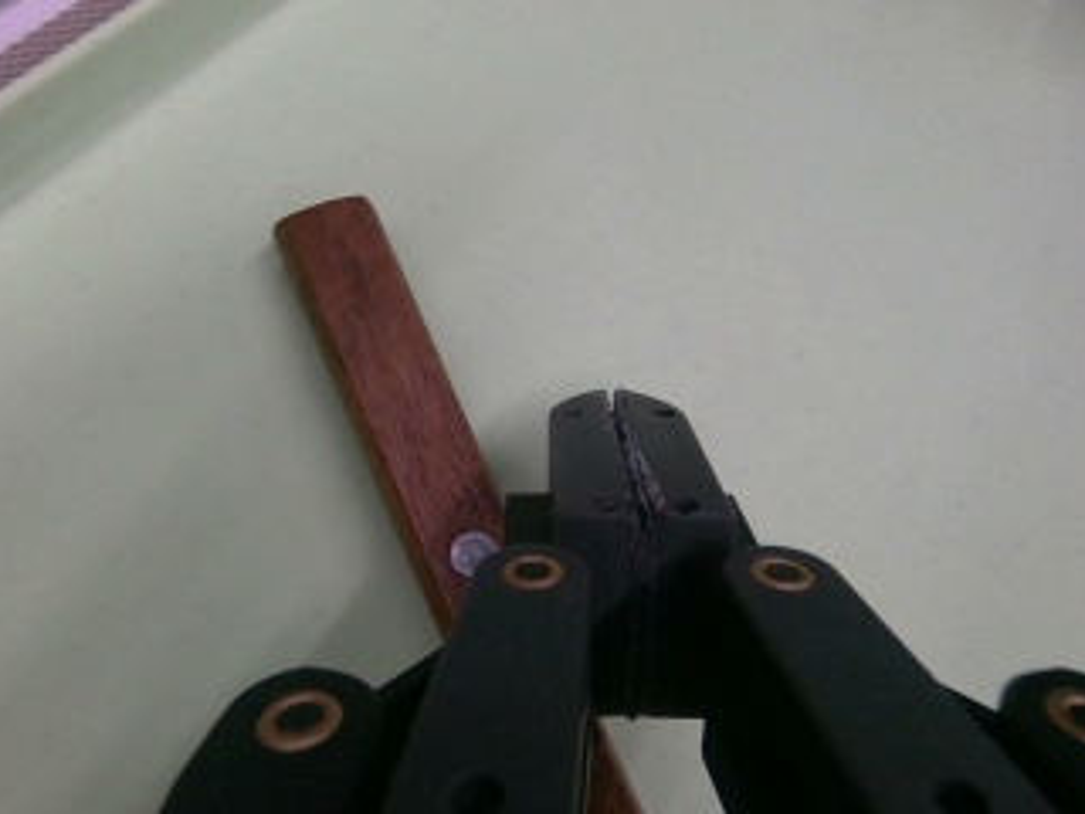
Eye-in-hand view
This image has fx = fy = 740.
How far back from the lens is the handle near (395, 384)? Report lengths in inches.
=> About 4.3in.
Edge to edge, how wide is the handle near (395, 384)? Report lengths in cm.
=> About 1.4cm.
